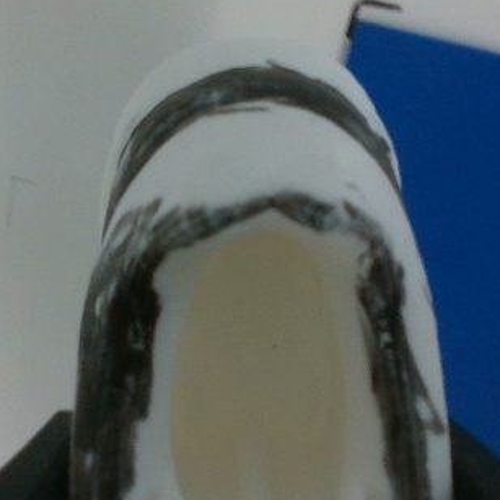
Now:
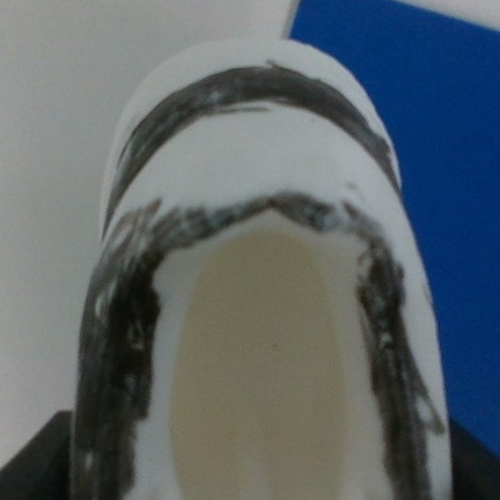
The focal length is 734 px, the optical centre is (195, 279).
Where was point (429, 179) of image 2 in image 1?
[478, 201]
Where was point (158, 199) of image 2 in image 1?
moved
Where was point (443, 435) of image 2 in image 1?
on the gripper
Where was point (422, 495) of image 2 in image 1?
on the gripper
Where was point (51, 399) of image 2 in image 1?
hidden
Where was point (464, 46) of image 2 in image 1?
out of view
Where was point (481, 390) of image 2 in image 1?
out of view
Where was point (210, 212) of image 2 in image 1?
moved
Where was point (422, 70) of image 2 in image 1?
[467, 103]
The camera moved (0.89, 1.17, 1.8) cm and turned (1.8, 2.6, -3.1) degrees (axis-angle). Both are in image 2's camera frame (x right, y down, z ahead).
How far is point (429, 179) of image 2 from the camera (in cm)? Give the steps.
Same point in image 1: (478, 201)
Lens distortion: small
Corrected for the turn = (478, 201) rotated by (-1.8, -2.6, 3.1) degrees = (443, 240)
Parallax in y = 240 − 179 = 61 px
Pixels from centre = 240 − 279 = -39 px
Depth = (focal length × move down − pixels from centre × move ahead) / parallax = (734 × 1.17 − (-39) × 1.8) / 61 = (858.78 − (-70.2)) / 61 = 928.98 / 61 = 15.2 cm
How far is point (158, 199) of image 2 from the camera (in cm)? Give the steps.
Same point in image 1: it moved, so can't triangulate
Estimated depth ≈ 10.2 cm
